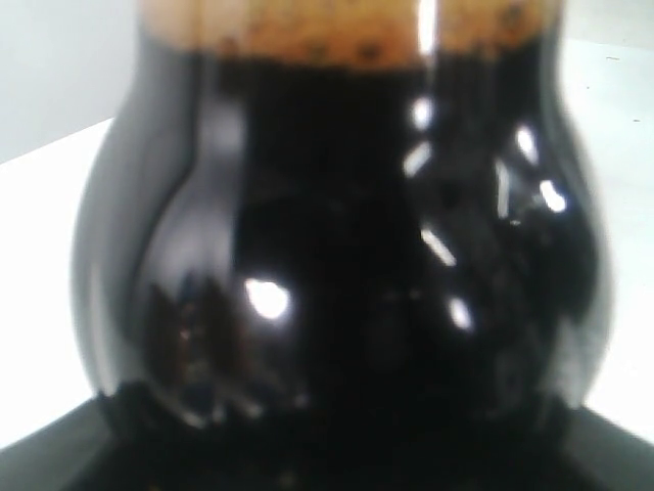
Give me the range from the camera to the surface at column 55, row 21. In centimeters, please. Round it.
40
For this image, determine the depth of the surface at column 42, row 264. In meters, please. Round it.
0.30
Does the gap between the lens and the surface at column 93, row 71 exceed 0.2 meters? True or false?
true
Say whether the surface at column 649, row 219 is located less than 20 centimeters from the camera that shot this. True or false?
false
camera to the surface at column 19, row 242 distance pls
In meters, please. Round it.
0.32
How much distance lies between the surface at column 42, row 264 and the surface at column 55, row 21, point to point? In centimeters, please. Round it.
21
